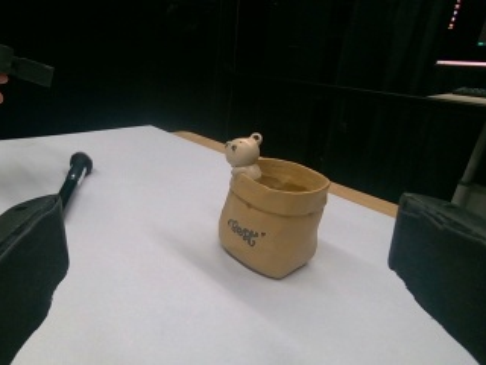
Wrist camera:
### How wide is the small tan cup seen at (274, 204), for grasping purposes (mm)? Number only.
75

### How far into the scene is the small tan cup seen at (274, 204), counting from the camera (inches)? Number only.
9.5

